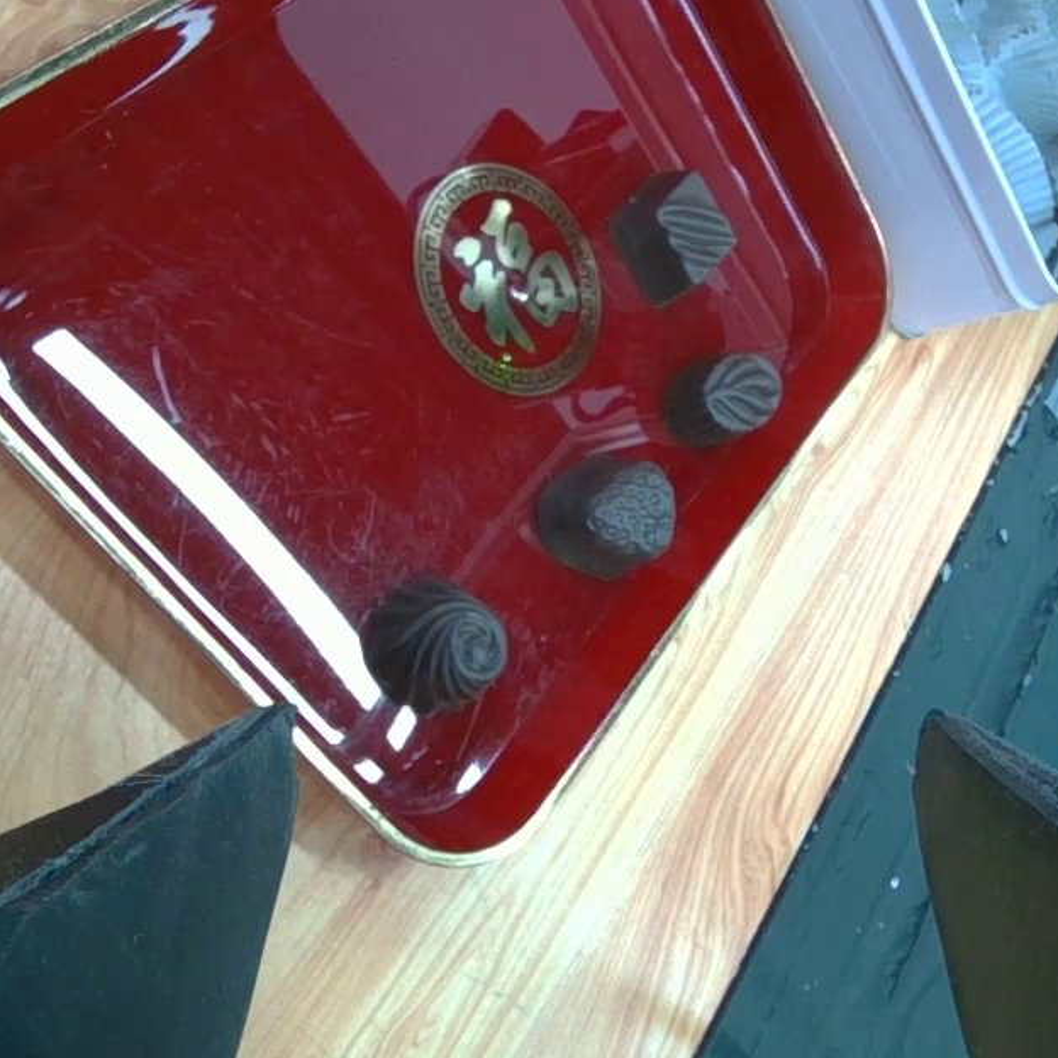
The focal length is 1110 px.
width (the chocolate seen at <606, 509>):
3.4 cm
farther one between the chocolate seen at <606, 509> and the red tray:
the chocolate
